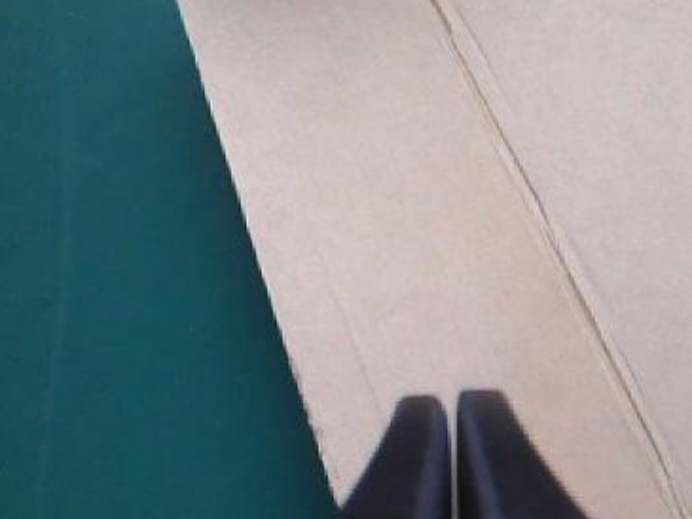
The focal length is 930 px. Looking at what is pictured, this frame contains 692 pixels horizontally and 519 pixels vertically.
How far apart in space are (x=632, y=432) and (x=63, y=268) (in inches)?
8.72

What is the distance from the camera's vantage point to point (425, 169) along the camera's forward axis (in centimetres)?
33.9

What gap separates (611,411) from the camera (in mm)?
293

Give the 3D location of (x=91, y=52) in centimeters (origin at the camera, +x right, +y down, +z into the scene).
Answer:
(-10.7, -8.9, 41.1)

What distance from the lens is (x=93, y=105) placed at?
401 millimetres

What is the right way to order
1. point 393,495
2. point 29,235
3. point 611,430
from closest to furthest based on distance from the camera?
1. point 393,495
2. point 611,430
3. point 29,235

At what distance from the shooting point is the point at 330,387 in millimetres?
299

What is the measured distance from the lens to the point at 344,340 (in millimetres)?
307

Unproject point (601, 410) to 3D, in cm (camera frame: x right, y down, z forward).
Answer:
(8.1, 4.8, 29.4)

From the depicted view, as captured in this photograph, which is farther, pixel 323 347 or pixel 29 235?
pixel 29 235

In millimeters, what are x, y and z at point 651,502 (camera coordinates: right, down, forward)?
(92, 74, 280)

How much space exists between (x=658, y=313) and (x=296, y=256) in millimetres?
122

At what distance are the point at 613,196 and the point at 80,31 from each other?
24.1cm

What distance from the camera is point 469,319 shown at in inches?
12.37

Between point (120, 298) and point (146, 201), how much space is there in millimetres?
40

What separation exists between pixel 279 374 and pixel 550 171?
120mm

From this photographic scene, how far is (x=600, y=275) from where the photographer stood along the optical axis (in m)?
0.310

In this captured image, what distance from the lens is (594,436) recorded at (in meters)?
0.292

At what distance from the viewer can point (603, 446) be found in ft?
0.951

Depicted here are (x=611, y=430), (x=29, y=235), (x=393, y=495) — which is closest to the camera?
(x=393, y=495)

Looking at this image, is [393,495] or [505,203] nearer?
[393,495]

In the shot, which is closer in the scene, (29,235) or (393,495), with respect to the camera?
(393,495)

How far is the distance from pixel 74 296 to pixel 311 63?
0.126 metres
